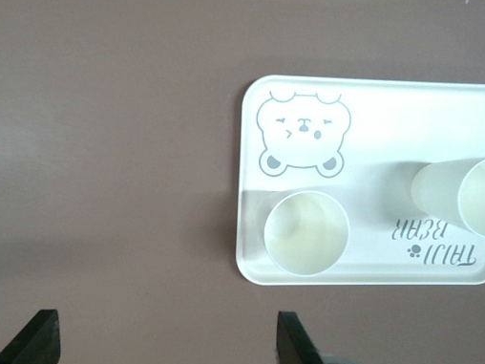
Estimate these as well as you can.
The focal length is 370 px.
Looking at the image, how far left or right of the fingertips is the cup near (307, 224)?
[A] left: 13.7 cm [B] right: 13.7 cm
[B]
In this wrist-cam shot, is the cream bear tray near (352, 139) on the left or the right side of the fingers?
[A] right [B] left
[A]
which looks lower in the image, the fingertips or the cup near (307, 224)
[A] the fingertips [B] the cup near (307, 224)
[A]
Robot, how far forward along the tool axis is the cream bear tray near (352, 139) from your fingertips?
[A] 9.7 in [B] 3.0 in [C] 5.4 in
[A]
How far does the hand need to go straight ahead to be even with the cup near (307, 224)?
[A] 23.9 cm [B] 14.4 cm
[A]
